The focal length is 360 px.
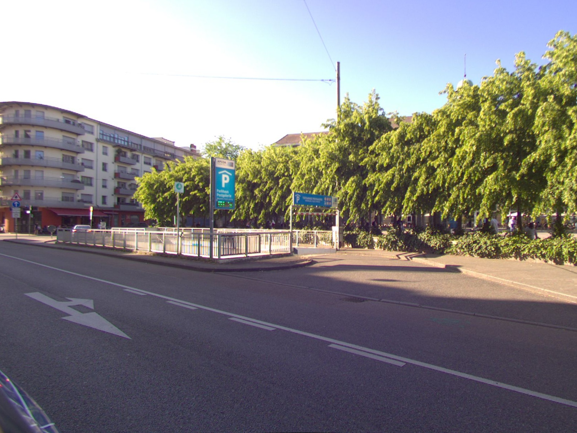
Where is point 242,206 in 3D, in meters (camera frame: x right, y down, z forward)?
(-3.64, -0.75, 29.30)

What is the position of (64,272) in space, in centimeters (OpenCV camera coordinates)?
(-714, 174, 1185)

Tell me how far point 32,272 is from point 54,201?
5096 centimetres

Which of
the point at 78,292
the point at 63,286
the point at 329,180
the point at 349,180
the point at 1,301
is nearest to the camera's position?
the point at 1,301

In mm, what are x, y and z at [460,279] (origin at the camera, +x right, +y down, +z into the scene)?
(4778, 1705, 9769)

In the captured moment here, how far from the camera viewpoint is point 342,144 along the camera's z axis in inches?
803

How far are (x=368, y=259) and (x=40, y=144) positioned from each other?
54882 millimetres

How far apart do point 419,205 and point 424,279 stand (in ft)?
23.0

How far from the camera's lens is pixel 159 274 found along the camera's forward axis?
37.6 ft

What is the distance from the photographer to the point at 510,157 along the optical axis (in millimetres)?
12604

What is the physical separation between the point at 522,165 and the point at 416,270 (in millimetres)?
5323

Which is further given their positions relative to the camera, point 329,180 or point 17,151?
point 17,151

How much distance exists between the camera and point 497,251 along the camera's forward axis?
13605mm

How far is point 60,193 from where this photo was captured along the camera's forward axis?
55.8 metres

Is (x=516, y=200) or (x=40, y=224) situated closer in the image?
(x=516, y=200)

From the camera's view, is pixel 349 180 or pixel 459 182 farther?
pixel 349 180

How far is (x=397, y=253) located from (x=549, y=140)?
8.13m

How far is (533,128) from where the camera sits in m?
11.7

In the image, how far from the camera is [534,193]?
482 inches

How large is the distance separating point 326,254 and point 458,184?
7875 millimetres

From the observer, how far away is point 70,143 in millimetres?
57646

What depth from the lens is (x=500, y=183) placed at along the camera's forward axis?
12.1 metres

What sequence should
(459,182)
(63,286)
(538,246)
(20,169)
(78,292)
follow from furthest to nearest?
1. (20,169)
2. (459,182)
3. (538,246)
4. (63,286)
5. (78,292)
